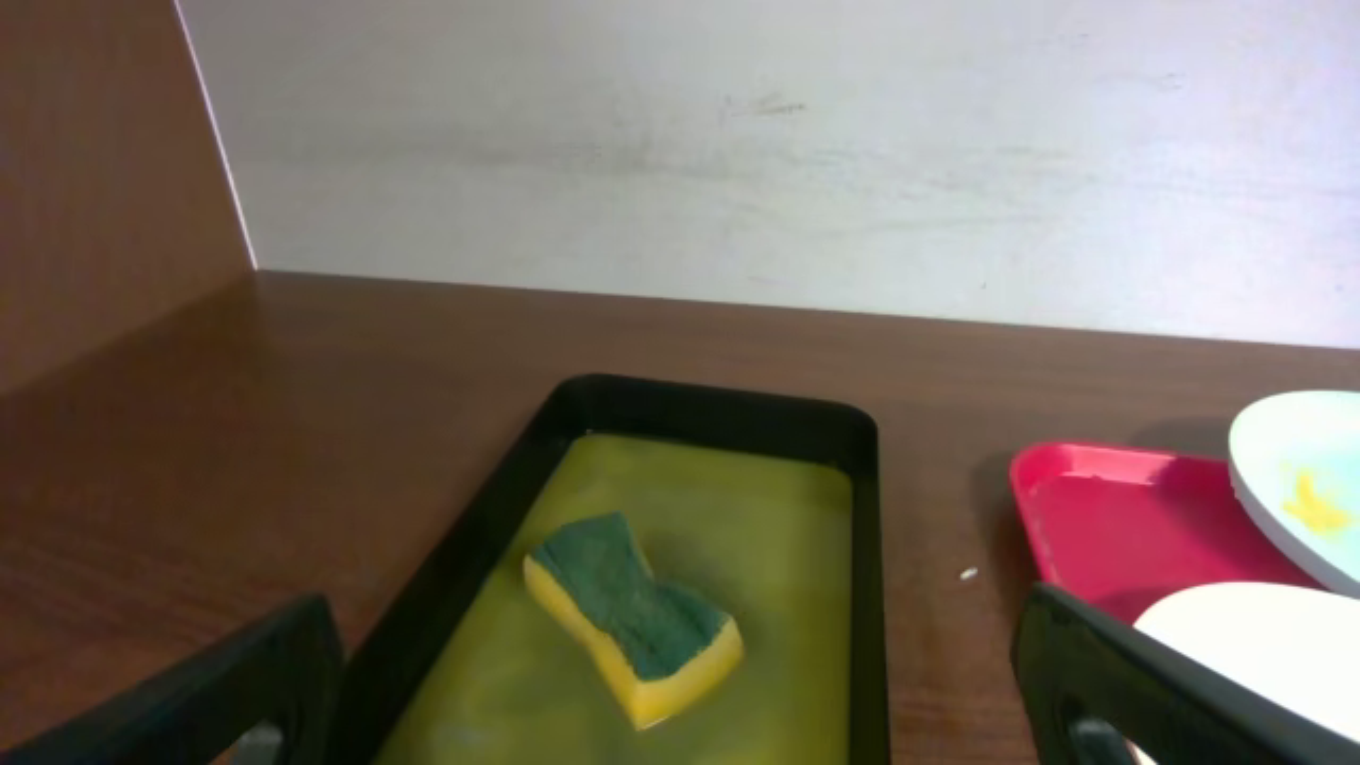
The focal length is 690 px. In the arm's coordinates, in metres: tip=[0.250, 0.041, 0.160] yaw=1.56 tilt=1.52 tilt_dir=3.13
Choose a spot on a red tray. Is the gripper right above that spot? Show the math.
Red tray: at (1106, 521)
Where the gripper would land: below the picture
Gap right in the picture ≈ 0.233 m
Gap up in the picture ≈ 0.221 m
Picture right, in the arm's axes = (cos(yaw), sin(yaw)) = (cos(1.56), sin(1.56)) = (0.011, 1.000)
Picture up, in the arm's axes = (-sin(yaw), cos(yaw)) = (-1.000, 0.011)
Move = gap right * picture right + gap up * picture up = 0.233 * (0.011, 1.000) + 0.221 * (-1.000, 0.011) = (-0.218, 0.235) m
Target = tip + move = (0.250, 0.041) + (-0.218, 0.235) = (0.032, 0.276) m
Distance to move = sqrt((-0.218)^2 + 0.235^2) = 0.321 m
Lined up (within 0.02 m)? 0.321 >= 0.02, so no
